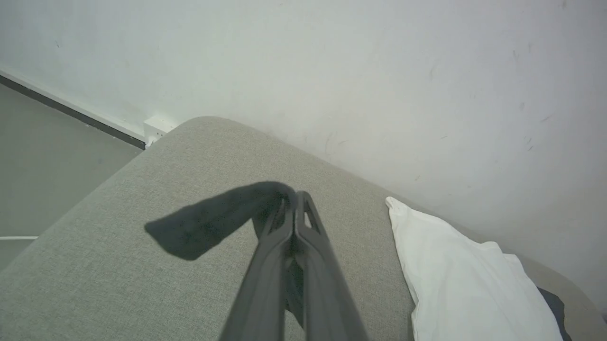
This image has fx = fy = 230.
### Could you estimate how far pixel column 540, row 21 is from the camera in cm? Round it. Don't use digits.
Thirty-six centimetres

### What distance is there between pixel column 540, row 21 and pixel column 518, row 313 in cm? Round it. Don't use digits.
Forty-nine centimetres

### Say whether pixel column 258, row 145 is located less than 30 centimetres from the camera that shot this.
No

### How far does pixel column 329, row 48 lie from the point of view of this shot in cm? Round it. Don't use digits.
Forty-eight centimetres

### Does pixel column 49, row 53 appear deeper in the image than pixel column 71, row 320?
Yes

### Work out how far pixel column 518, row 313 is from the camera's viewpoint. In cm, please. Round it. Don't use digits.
Thirty-six centimetres

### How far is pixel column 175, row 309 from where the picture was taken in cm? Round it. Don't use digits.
Twenty-two centimetres

